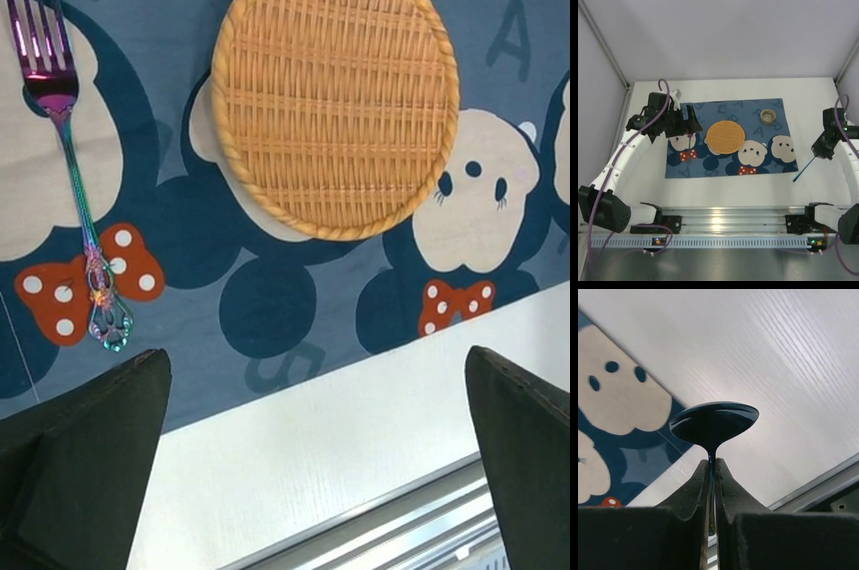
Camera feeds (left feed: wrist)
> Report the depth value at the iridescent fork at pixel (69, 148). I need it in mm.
291 millimeters from the camera.
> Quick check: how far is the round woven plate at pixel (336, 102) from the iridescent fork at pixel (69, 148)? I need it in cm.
It's about 16.7 centimeters.
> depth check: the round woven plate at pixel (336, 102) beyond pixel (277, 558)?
no
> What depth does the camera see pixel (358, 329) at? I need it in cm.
The depth is 39.0 centimeters.
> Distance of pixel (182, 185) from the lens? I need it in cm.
About 31.8 centimeters from the camera.
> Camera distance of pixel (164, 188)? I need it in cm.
About 31.4 centimeters.
